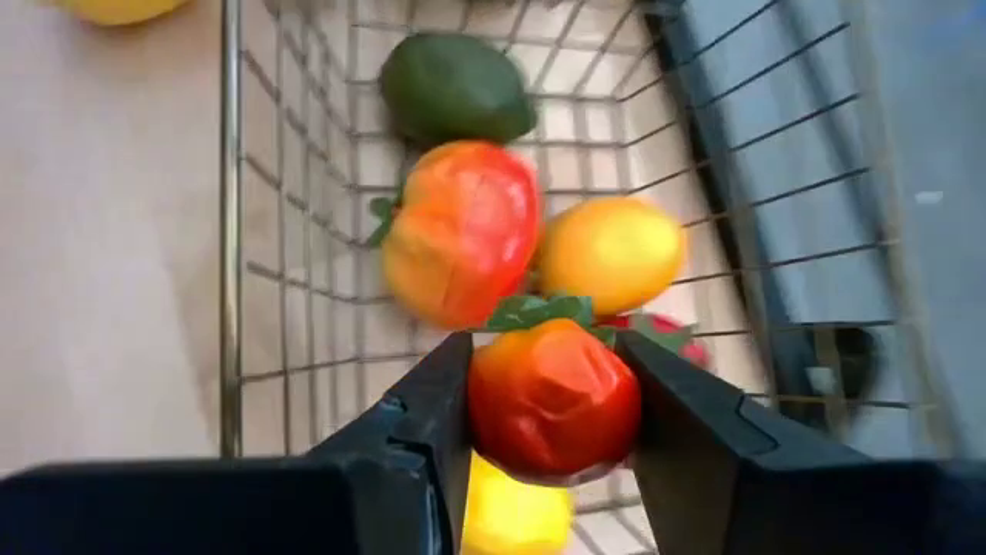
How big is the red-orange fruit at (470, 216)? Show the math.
Physical size ≈ 7.8 cm
Edges: (429, 322), (498, 145)
Apparent size = √((498 - 429)² + (322 - 145)²) = 190 px
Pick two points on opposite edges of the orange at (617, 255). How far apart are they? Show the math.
Physical size ≈ 6.7 cm
Edges: (548, 227), (674, 279)
Apparent size = √((674 - 548)² + (279 - 227)²) = 136 px
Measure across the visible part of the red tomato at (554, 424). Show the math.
Physical size ≈ 2.8 cm
Edges: (554, 321), (554, 483)
Apparent size = 483 - 321 = 162 px
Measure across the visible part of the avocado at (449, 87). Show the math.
Physical size ≈ 6.8 cm
Edges: (380, 94), (524, 81)
Apparent size = √((524 - 380)² + (94 - 81)²) = 145 px
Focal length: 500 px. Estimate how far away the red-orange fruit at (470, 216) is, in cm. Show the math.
Distance from the camera = focal length · physical size / apparent size = 500 · 7.8 / 190 = 20.5 cm
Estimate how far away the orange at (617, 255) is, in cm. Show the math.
Distance from the camera = focal length · physical size / apparent size = 500 · 6.7 / 136 = 24.6 cm
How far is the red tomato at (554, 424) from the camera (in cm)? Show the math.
Distance from the camera = focal length · physical size / apparent size = 500 · 2.8 / 162 = 8.6 cm
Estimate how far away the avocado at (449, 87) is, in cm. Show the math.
Distance from the camera = focal length · physical size / apparent size = 500 · 6.8 / 145 = 23.4 cm
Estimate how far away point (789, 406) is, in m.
0.292
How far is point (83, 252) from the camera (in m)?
0.218
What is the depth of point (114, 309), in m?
0.218
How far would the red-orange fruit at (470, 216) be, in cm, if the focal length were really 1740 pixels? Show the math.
Distance from the camera = focal length · physical size / apparent size = 1740 · 7.8 / 190 = 71.4 cm
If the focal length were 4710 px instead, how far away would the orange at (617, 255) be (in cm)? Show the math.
Distance from the camera = focal length · physical size / apparent size = 4710 · 6.7 / 136 = 232.0 cm
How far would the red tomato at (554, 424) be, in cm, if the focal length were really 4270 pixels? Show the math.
Distance from the camera = focal length · physical size / apparent size = 4270 · 2.8 / 162 = 73.8 cm
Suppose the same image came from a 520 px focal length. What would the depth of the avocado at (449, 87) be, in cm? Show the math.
Distance from the camera = focal length · physical size / apparent size = 520 · 6.8 / 145 = 24.4 cm
